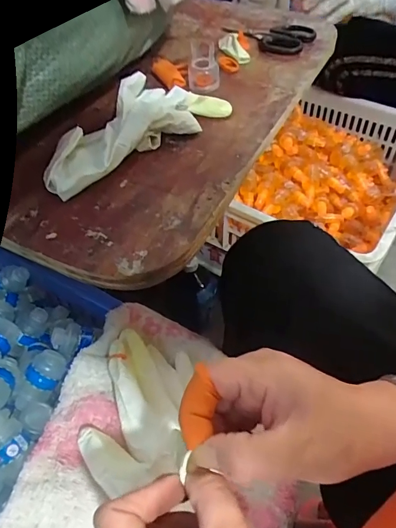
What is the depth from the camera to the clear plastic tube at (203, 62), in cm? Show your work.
Opposite edges: (202, 39), (204, 93)
Real size across the view: about 5.3 cm
Size in the image = sqrt((204 - 202)^2 + (93 - 39)^2) = 54 px
Focal length: about 410 px
Distance from the camera = focal length * real size / size in the image = 410 * 5.3 / 54 = 40.2 cm
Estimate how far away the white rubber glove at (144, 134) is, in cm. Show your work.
Opposite edges: (48, 190), (225, 100)
Real size across the view: about 17.2 cm
Size in the image = sqrt((225 - 48)^2 + (190 - 100)^2) = 199 px
Distance from the camera = focal length * real size / size in the image = 410 * 17.2 / 199 = 35.4 cm
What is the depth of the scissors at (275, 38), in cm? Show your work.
Opposite edges: (243, 34), (316, 34)
Real size across the view: about 8.4 cm
Size in the image = 316 - 243 = 73 px
Distance from the camera = focal length * real size / size in the image = 410 * 8.4 / 73 = 47.2 cm
